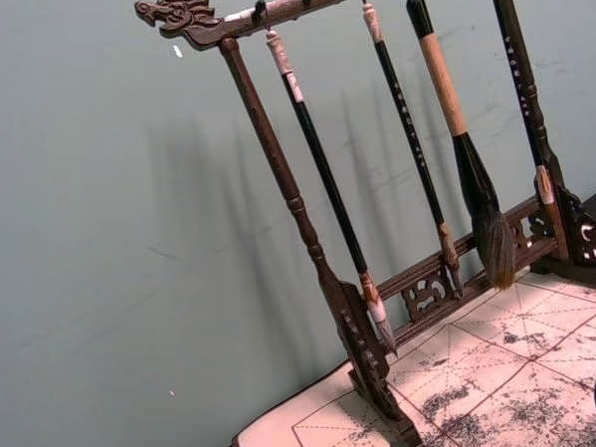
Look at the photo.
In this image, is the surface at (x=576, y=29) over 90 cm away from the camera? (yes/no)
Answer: No.
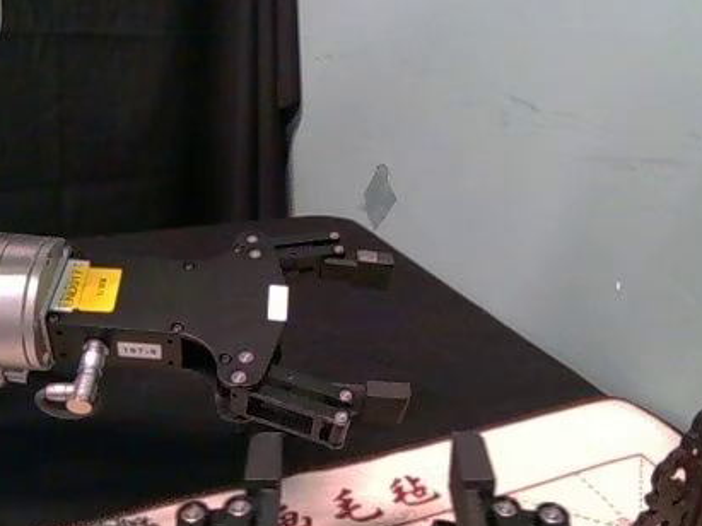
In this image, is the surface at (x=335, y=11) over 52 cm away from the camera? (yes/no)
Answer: Yes.
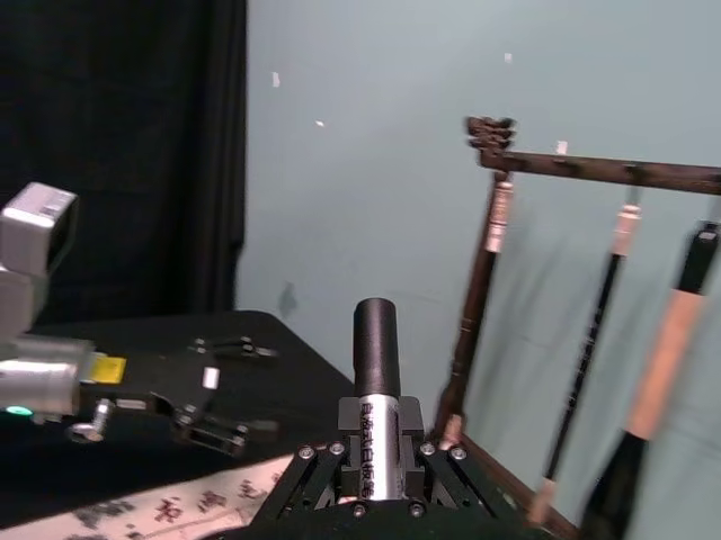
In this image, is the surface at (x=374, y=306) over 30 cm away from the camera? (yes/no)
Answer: No.
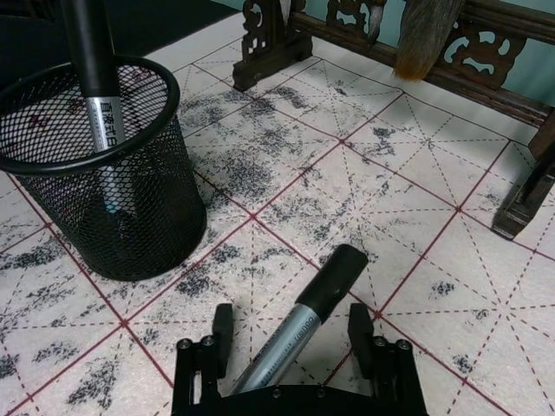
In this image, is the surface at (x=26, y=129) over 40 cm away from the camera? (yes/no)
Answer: No.
